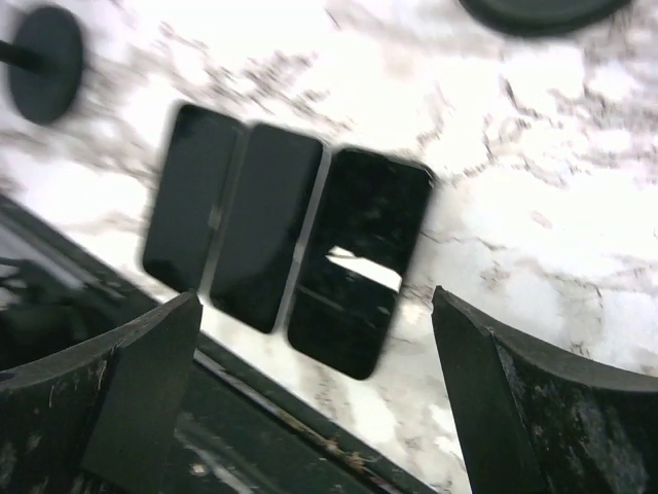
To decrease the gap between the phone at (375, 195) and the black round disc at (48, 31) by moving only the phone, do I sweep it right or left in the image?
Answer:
left
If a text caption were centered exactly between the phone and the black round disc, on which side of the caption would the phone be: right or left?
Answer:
right
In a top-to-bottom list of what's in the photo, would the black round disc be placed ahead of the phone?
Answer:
yes
